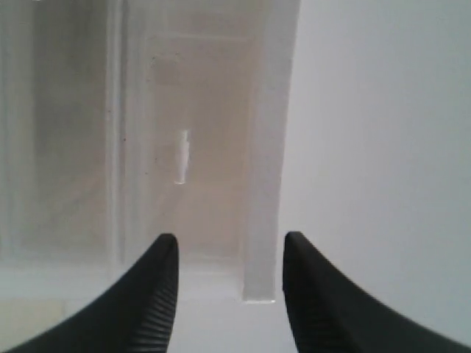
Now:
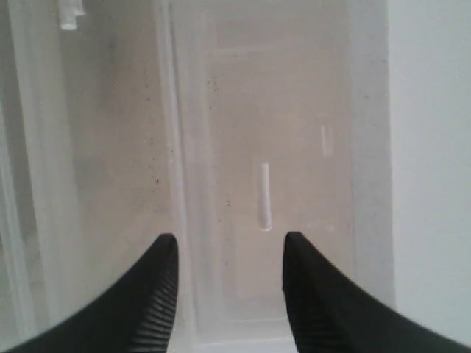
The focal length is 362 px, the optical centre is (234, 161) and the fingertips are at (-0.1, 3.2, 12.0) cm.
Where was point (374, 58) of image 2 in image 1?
[282, 57]
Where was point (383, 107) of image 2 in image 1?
[283, 97]
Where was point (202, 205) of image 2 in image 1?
[132, 159]
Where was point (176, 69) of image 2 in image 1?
[125, 44]
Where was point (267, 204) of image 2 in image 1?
[183, 163]
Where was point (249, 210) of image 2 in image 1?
[170, 167]
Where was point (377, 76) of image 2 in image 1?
[281, 71]
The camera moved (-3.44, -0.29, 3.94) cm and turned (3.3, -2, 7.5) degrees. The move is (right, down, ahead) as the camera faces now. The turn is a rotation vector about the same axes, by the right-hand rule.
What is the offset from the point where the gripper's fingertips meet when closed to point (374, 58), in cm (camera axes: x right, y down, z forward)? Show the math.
In image 1: (282, 57)
Lens distortion: small
Corrected for the turn = (282, 57) rotated by (-3.3, 2, -7.5) degrees = (282, 73)
Disparity in x = 282 - 374 = -92 px
Pixels from centre = 282 - 234 = 48 px
Depth = (focal length * move right - pixels from centre * move ahead) / disparity = (362 * (-3.44) - 48 * 3.94) / (-92) = (-1245.28 - 189.12) / (-92) = -1434.4 / (-92) = 15.6 cm
Right of the camera = (x - centre x) * depth / focal length = (374 - 234) * 15.6 / 362 = 6.0 cm
Down from the camera = (y - centre y) * depth / focal length = (58 - 161) * 15.6 / 362 = -4.4 cm
Offset = (right, down, depth) - fingertips = (6.0, -4.4, 15.6) - (-0.1, 3.2, 12.0) = (6.1, -7.6, 3.6) cm
Is that point where the fingertips would close? no
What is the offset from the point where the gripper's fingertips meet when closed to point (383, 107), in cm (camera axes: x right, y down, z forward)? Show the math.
In image 1: (283, 97)
Lens distortion: small
Corrected for the turn = (283, 97) rotated by (-3.3, 2, -7.5) degrees = (288, 111)
Disparity in x = 288 - 383 = -95 px
Pixels from centre = 288 - 234 = 54 px
Depth = (focal length * move right - pixels from centre * move ahead) / disparity = (362 * (-3.44) - 54 * 3.94) / (-95) = (-1245.28 - 212.76) / (-95) = -1458.04 / (-95) = 15.3 cm
Right of the camera = (x - centre x) * depth / focal length = (383 - 234) * 15.3 / 362 = 6.3 cm
Down from the camera = (y - centre y) * depth / focal length = (107 - 161) * 15.3 / 362 = -2.3 cm
Offset = (right, down, depth) - fingertips = (6.3, -2.3, 15.3) - (-0.1, 3.2, 12.0) = (6.4, -5.5, 3.3) cm
Is that point where the fingertips would close? no
